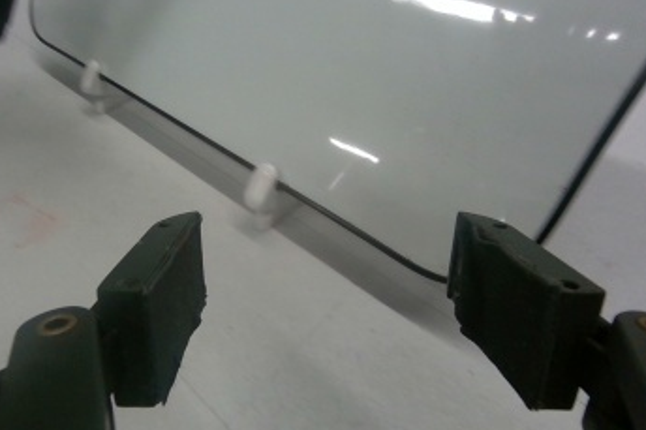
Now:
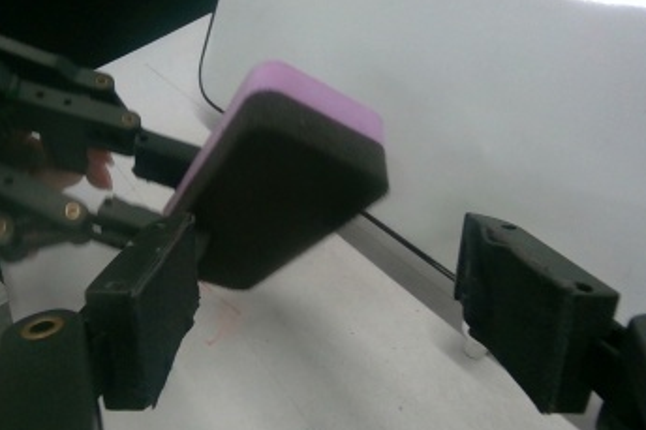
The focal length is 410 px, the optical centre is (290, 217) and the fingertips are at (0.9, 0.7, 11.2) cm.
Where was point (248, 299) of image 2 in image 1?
[64, 207]
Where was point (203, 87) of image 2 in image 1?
[36, 25]
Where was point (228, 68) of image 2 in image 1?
[63, 4]
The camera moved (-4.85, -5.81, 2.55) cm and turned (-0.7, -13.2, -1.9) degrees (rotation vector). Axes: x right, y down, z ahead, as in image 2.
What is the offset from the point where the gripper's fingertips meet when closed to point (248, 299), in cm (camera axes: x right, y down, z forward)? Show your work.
Match in image 1: (64, 207)
Lens distortion: small
With the camera's turn undone = (64, 207) rotated by (0.7, 13.2, 1.9) degrees = (175, 198)
Parallax in y = 198 - 299 = -101 px
Pixels from centre = 198 - 217 = -19 px
Depth = (focal length * move down - pixels from centre * move ahead) / parallax = (410 * (-5.81) - (-19) * 2.55) / (-101) = (-2382.1 - (-48.45)) / (-101) = -2333.65 / (-101) = 23.1 cm
Right of the camera = (x - centre x) * depth / focal length = (248 - 290) * 23.1 / 410 = -2.4 cm
Down from the camera = (y - centre y) * depth / focal length = (299 - 217) * 23.1 / 410 = 4.6 cm
From the fingertips = (right, down, depth) - fingertips = (-2.4, 4.6, 23.1) - (0.9, 0.7, 11.2) = (-3.3, 3.9, 11.9) cm
Would the fingertips close on that exact spot? no
